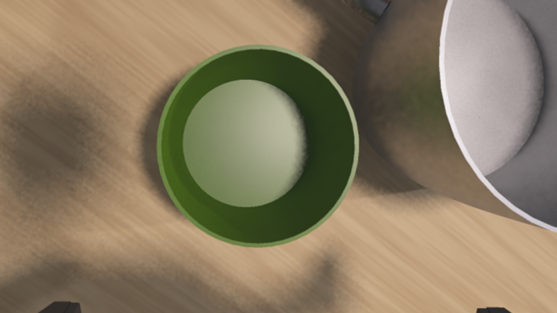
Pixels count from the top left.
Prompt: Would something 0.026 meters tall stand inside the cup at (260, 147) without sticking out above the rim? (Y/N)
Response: Y

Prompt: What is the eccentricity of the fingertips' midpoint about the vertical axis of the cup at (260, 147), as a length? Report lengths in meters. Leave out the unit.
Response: 0.040

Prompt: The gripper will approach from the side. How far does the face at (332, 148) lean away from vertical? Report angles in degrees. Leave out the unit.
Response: 6

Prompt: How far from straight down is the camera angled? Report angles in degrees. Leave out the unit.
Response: 9

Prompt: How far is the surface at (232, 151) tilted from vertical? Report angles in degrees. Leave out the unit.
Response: 90

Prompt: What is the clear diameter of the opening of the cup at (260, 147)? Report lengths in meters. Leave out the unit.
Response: 0.062

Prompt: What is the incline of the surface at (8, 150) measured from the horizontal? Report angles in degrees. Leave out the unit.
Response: 0

